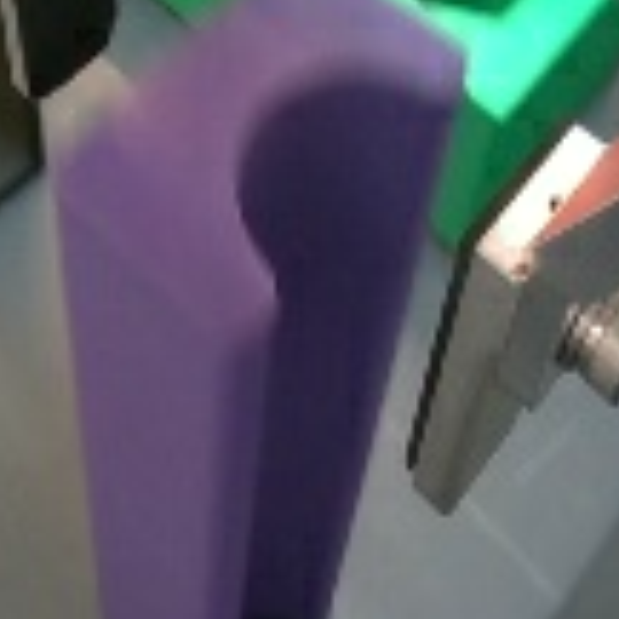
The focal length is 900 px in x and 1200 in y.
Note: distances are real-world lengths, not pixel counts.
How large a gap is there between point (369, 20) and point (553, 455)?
0.583 ft

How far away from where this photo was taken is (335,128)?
0.147 meters

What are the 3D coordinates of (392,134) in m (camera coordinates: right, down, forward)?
(0.013, -0.021, 0.148)

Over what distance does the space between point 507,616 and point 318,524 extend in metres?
0.076

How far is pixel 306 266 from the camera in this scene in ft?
0.550

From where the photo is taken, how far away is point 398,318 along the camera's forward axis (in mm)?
178

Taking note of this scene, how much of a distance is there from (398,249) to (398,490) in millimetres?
128

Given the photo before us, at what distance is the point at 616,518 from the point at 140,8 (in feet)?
0.777

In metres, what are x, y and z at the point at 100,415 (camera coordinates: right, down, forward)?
(-0.035, 0.013, 0.148)

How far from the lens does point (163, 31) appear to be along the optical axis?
0.372 metres

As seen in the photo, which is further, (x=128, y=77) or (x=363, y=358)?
(x=128, y=77)

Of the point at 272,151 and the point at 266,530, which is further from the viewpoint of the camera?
the point at 266,530

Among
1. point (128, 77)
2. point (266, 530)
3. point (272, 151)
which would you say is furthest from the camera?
point (128, 77)

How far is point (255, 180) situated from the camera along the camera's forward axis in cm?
14.2

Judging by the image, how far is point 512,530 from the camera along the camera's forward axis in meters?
0.279

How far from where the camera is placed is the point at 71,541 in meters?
0.258

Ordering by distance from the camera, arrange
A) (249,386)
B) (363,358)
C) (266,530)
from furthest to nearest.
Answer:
(266,530), (363,358), (249,386)

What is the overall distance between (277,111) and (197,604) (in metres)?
0.069

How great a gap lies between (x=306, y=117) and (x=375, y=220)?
2.3cm

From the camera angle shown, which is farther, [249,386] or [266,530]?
[266,530]

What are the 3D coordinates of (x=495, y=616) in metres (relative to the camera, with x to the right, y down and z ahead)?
(0.054, 0.067, 0.264)

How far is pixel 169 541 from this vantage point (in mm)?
154

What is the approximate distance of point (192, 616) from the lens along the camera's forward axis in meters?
0.165
